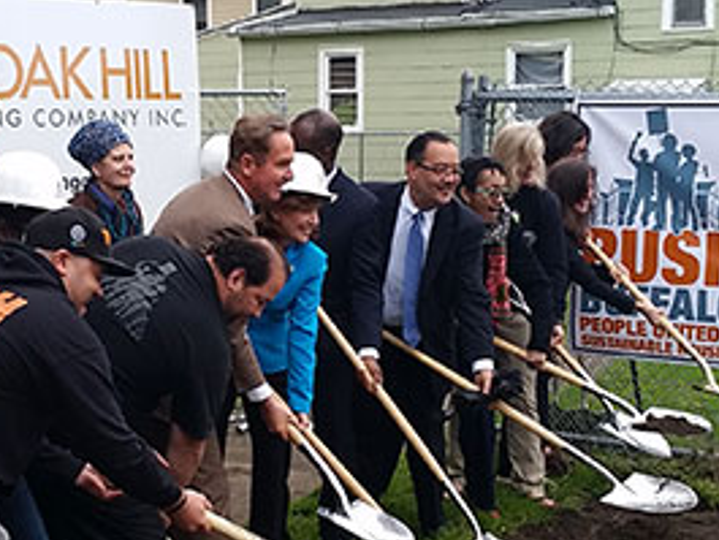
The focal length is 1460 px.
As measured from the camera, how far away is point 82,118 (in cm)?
886

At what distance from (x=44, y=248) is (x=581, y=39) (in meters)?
22.8

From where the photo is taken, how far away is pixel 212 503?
18.5 ft

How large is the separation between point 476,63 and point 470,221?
20483 mm

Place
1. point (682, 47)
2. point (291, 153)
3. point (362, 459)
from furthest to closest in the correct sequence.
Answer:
point (682, 47) → point (362, 459) → point (291, 153)

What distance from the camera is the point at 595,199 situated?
862 cm

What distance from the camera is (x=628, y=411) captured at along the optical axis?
28.3ft

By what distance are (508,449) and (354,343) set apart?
162 cm

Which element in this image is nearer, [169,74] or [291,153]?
[291,153]

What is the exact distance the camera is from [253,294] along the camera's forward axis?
509cm

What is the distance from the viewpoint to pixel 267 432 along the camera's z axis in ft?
20.7

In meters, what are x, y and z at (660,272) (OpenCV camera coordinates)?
(1.69, 0.02, 8.50)

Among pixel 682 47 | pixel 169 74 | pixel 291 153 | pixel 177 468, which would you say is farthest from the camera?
pixel 682 47

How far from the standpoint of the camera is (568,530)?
7.51 metres

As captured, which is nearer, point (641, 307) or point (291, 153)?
point (291, 153)

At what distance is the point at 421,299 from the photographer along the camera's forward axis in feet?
23.6

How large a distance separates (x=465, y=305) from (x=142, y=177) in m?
3.10

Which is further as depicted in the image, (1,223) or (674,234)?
(674,234)

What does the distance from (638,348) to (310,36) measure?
2067cm

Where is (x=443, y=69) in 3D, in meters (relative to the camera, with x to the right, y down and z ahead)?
(1.51, -3.68, 27.31)

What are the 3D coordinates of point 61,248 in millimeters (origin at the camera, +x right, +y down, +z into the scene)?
(-862, -64, 4143)

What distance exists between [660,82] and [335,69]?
21.8 ft

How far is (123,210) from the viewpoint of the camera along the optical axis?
6529 mm
